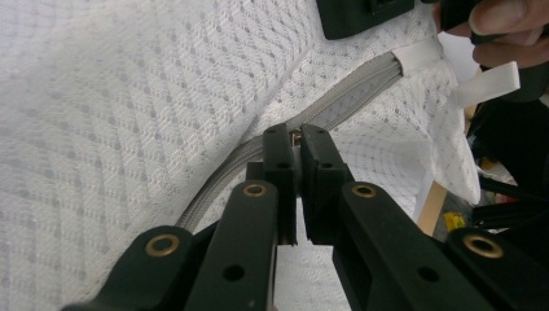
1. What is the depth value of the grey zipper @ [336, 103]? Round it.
6 inches
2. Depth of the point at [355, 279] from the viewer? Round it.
3 inches
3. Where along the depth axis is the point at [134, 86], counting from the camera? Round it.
4 inches
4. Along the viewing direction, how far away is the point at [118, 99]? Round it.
4 inches
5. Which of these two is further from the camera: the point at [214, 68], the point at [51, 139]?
the point at [214, 68]
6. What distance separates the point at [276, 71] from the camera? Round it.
5 inches
